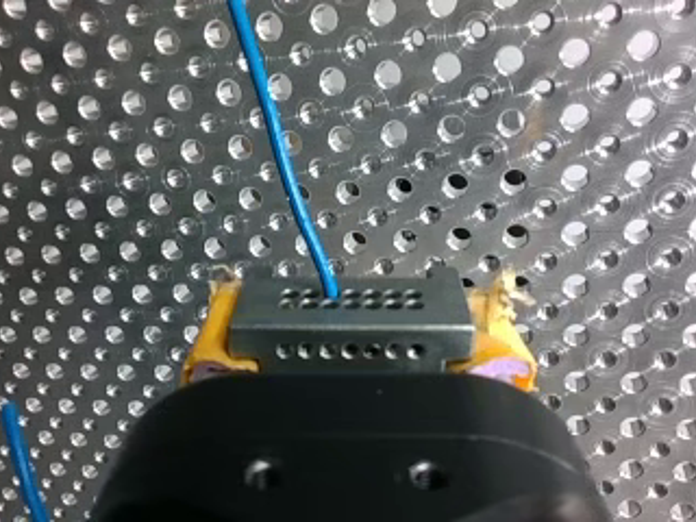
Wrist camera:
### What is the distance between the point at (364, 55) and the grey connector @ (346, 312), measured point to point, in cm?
My estimate is 13.0 centimeters.

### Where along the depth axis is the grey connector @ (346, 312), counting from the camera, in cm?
About 12.1 centimeters from the camera.

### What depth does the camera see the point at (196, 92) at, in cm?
Roughly 24.4 centimeters from the viewpoint.

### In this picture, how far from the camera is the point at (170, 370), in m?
The depth is 0.302 meters.

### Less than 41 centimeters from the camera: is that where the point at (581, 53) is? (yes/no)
Yes

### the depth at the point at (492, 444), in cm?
Maybe 7.7 centimeters.

